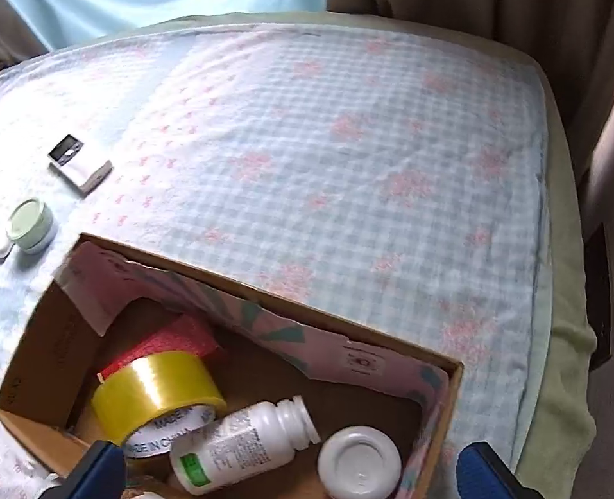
1. The spot at pixel (44, 83) — depth? I need it in cm. Reply in plain English.
The range from the camera to the spot at pixel (44, 83) is 71.3 cm.
2. I need the actual distance from the spot at pixel (168, 428) to the spot at pixel (38, 316), not the on-screen one. I need it in cm. Reply in plain English.
As the crow flies, the spot at pixel (168, 428) to the spot at pixel (38, 316) is 14.6 cm.
3. Quick check: how far is the spot at pixel (484, 158) from the spot at pixel (264, 248)? I need it in cm. Reply in plain English.
The actual distance between the spot at pixel (484, 158) and the spot at pixel (264, 248) is close to 26.7 cm.
4. Which is further into the scene, the spot at pixel (38, 316) or the spot at pixel (264, 248)? Reply in plain English.
Comparing the spot at pixel (38, 316) with the spot at pixel (264, 248), the object at greater depth is the spot at pixel (264, 248).
5. how far the spot at pixel (406, 375) from the spot at pixel (44, 83)
I need it in cm. Reply in plain English.
From the spot at pixel (406, 375) to the spot at pixel (44, 83) it is 95.5 cm.
6. The spot at pixel (168, 428) is how far from the camera? I need it in cm. Reply in plain English.
From the viewpoint of this photo, the spot at pixel (168, 428) is 27.9 cm away.
